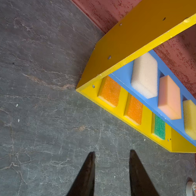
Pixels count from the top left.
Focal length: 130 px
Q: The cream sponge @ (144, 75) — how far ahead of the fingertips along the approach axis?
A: 0.223 m
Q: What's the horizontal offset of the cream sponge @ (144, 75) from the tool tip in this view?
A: Right: 0.079 m
